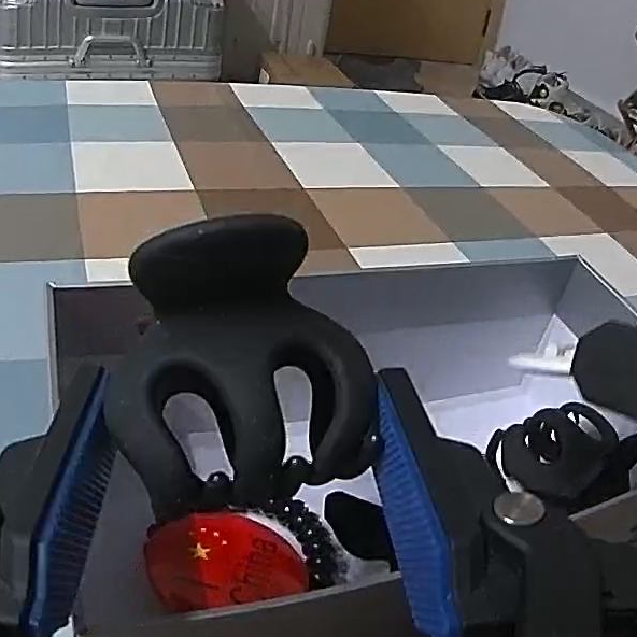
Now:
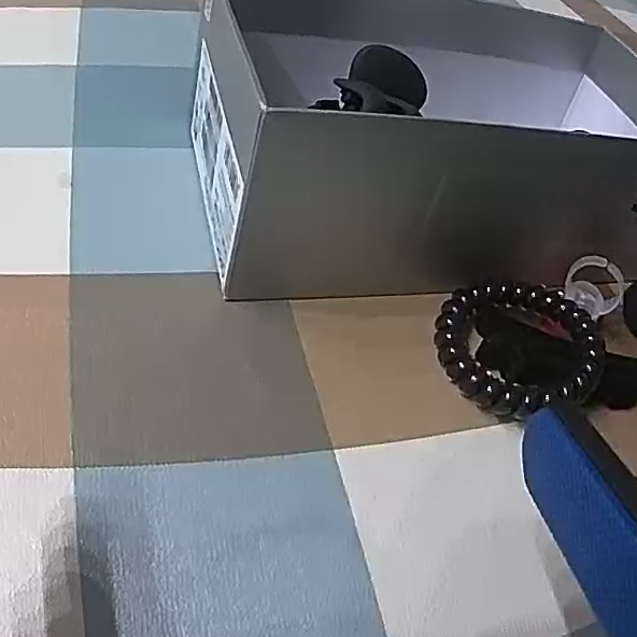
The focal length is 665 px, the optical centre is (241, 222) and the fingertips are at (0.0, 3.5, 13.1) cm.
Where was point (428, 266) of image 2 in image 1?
out of view
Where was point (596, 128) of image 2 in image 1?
[566, 399]
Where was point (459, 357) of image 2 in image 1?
out of view
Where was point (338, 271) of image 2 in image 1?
out of view
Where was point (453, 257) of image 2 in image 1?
out of view
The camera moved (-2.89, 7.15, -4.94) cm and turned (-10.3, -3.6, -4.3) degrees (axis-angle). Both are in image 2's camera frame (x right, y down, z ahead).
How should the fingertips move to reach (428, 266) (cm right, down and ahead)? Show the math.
Same point in image 1: out of view, so can't triangulate
Depth by eye ≈ 19.6 cm
Right of the camera ≈ 5.7 cm
Down from the camera ≈ 1.3 cm
From the fingertips = (right, down, depth) - fingertips = (5.7, 1.3, 19.6) - (0.0, 3.5, 13.1) = (5.7, -2.2, 6.5) cm
Would the fingertips close on that exact spot? no
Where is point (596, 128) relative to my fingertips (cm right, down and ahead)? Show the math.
Same point in image 1: (566, 399)
Lens distortion: too large to triangulate
Depth by eye ≈ 26.9 cm
Right of the camera ≈ 16.1 cm
Down from the camera ≈ -4.3 cm
From the fingertips = (right, down, depth) - fingertips = (16.1, -4.3, 26.9) - (0.0, 3.5, 13.1) = (16.1, -7.8, 13.8) cm
Would the fingertips close on that exact spot? no
